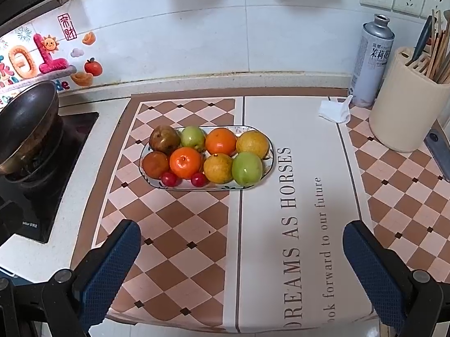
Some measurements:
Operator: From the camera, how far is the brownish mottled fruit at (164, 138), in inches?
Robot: 19.4 inches
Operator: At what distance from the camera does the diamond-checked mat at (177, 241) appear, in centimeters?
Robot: 42.6 centimeters
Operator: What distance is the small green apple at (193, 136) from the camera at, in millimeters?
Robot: 506 millimeters
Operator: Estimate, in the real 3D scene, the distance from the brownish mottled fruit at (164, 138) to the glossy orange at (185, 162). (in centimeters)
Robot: 7.2 centimeters
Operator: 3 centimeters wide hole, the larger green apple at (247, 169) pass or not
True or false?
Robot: false
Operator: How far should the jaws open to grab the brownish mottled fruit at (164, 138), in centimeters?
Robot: 6.5 centimeters
